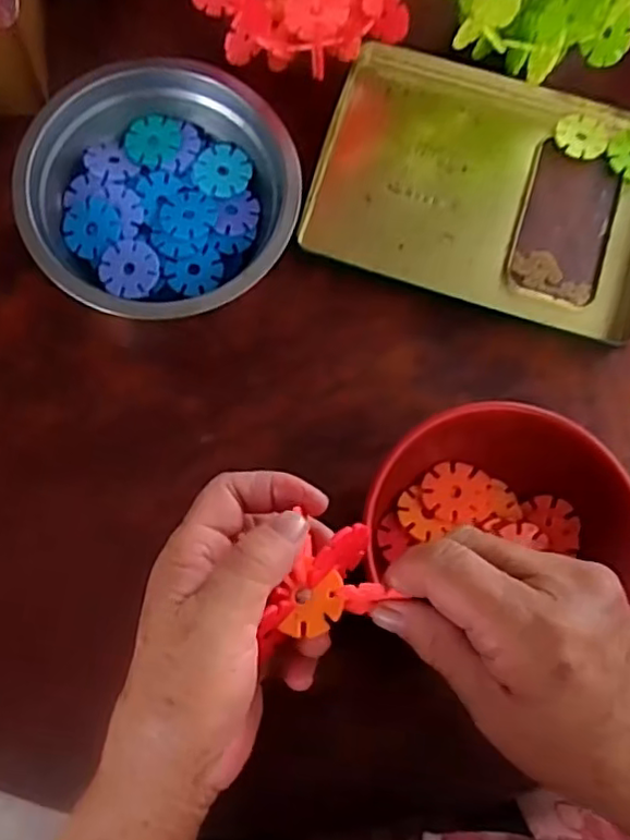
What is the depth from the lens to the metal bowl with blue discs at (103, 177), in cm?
36.8
